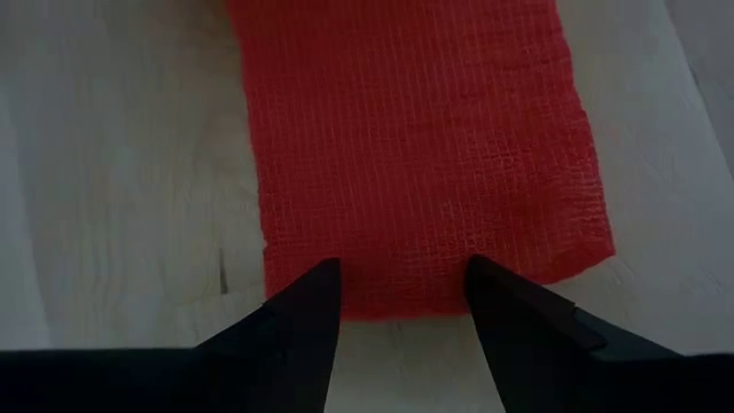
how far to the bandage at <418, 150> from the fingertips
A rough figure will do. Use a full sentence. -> Measured at the fingertips, my distance to the bandage at <418, 150> is 4 centimeters.
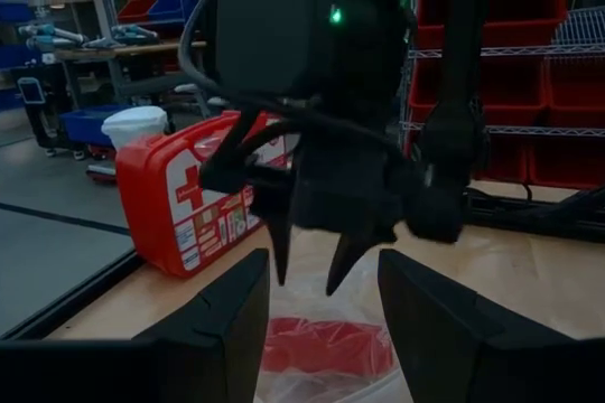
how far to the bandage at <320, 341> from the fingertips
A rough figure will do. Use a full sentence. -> Measured at the fingertips, my distance to the bandage at <320, 341> is 22 centimeters.
